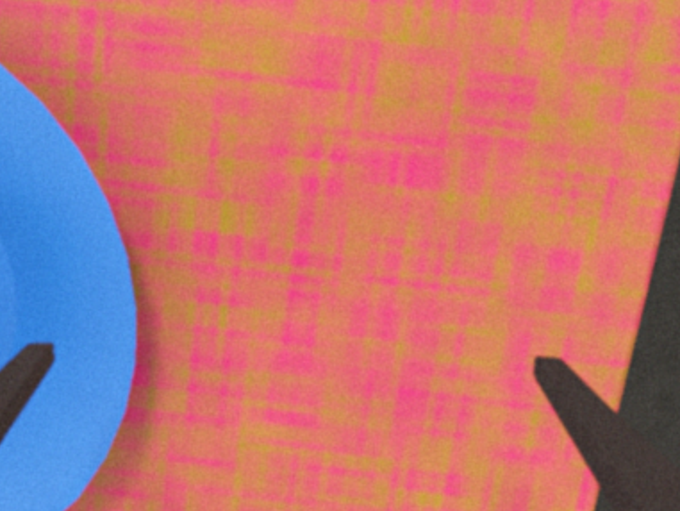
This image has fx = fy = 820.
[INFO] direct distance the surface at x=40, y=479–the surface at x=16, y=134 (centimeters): 9
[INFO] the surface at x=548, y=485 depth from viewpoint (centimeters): 22
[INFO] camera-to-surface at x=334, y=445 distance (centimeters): 22
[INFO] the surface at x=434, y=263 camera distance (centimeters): 20
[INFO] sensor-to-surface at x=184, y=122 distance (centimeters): 19
